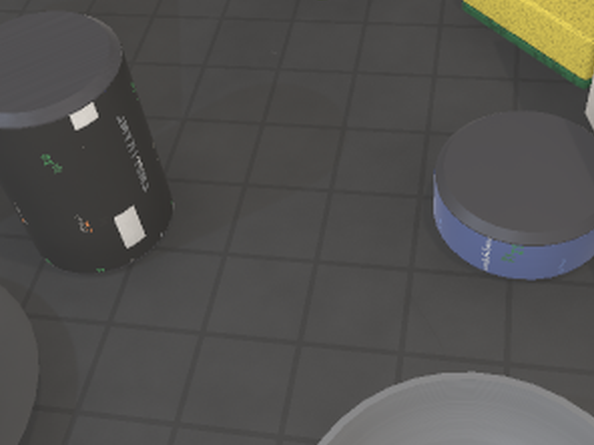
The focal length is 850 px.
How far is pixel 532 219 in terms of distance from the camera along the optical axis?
1.230ft

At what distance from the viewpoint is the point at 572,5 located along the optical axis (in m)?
0.466

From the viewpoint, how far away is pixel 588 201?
37.8 cm

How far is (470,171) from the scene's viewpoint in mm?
396

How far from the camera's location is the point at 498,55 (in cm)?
49.8

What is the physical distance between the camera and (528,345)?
0.375 m

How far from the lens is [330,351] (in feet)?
1.258

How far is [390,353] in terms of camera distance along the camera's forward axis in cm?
38.0
